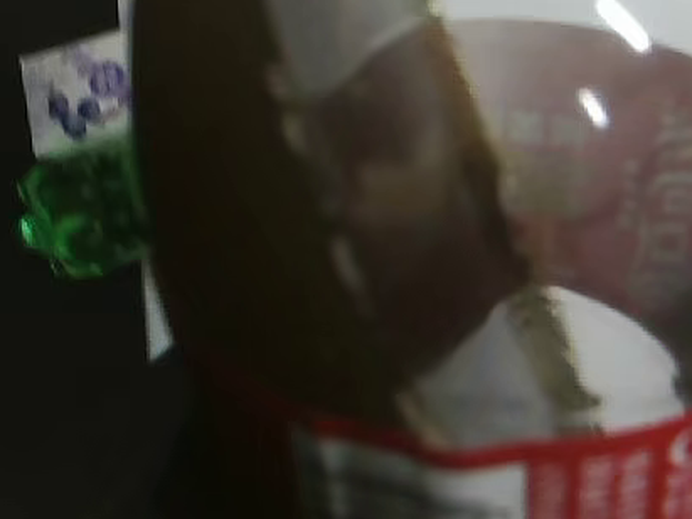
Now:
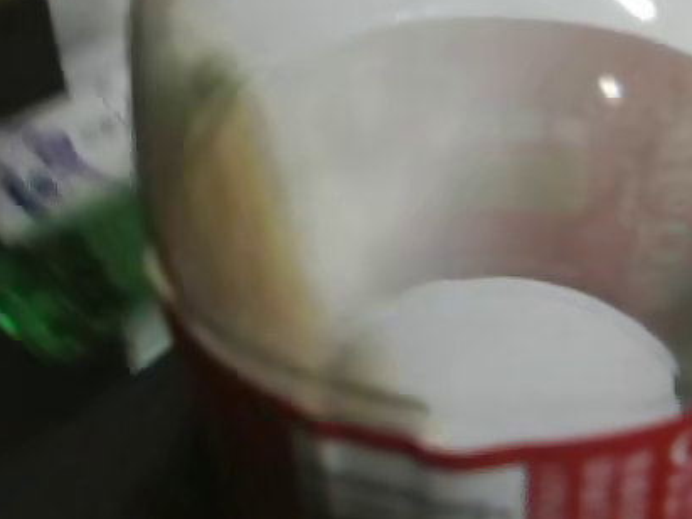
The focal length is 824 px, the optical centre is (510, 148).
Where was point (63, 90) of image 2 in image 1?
[114, 22]
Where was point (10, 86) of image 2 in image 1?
[66, 11]
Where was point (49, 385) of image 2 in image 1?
[66, 305]
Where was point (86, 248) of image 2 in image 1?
[120, 178]
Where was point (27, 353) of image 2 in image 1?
[49, 271]
